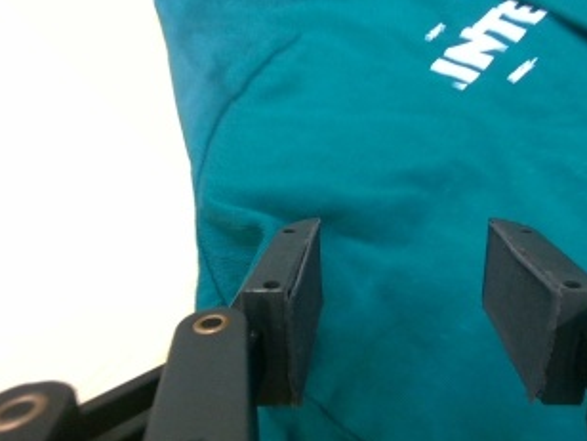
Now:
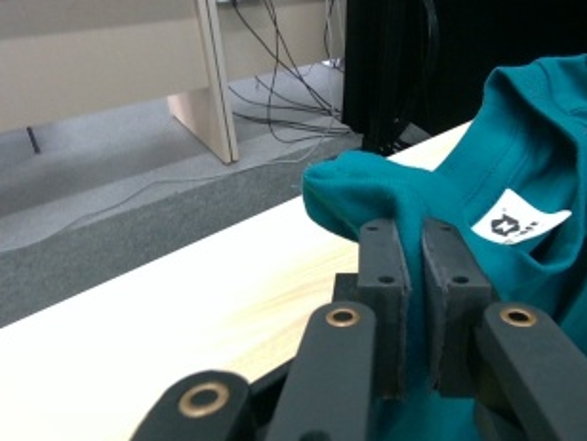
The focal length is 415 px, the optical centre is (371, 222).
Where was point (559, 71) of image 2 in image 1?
out of view
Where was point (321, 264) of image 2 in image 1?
out of view
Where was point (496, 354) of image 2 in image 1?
on the gripper
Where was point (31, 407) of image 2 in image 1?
out of view
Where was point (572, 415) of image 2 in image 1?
on the gripper
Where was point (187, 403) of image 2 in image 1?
on the gripper
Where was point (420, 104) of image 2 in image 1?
out of view
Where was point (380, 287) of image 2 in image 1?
on the gripper
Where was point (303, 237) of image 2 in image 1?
out of view
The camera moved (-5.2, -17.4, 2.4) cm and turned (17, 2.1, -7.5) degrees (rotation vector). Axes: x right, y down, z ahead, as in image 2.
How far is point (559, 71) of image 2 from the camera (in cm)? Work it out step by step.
In image 1: out of view, so can't triangulate
Depth ≈ 18.6 cm
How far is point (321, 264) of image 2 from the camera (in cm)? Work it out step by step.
In image 1: out of view, so can't triangulate
Depth ≈ 34.1 cm
